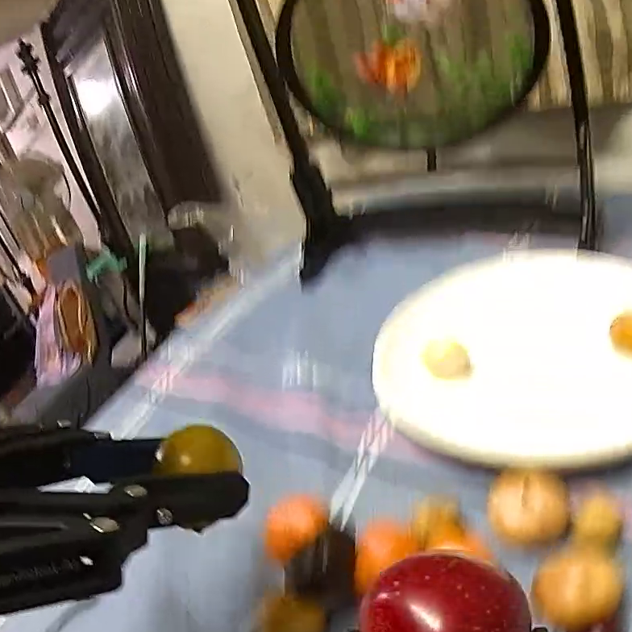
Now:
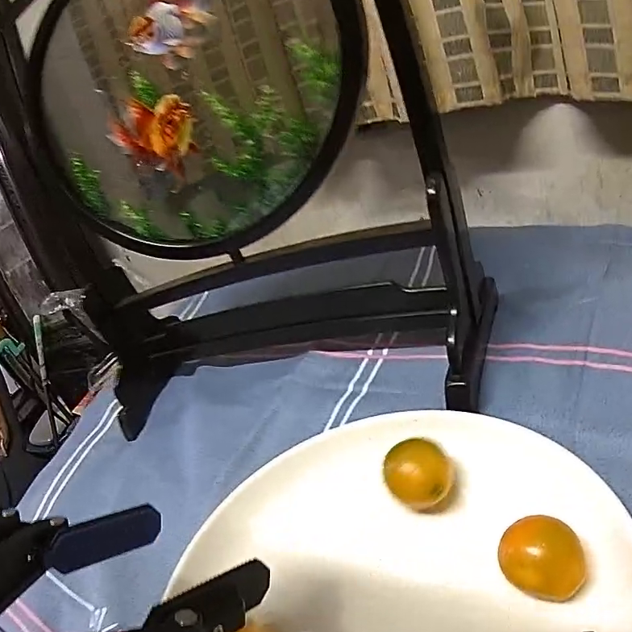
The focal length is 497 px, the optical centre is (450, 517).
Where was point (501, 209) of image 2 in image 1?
hidden
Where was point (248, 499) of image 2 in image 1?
[446, 294]
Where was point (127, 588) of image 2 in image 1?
[326, 354]
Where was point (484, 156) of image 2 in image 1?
hidden
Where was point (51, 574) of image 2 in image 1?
[235, 358]
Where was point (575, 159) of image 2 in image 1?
out of view
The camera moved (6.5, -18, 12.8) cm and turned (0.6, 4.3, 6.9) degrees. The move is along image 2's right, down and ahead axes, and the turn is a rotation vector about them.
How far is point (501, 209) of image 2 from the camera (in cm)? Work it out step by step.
Same point in image 1: hidden, so can't triangulate
Depth by eye ~ 85.3 cm
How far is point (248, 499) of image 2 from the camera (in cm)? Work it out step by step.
Same point in image 1: (446, 294)
Lens distortion: too large to triangulate
Depth by eye ~ 28.5 cm
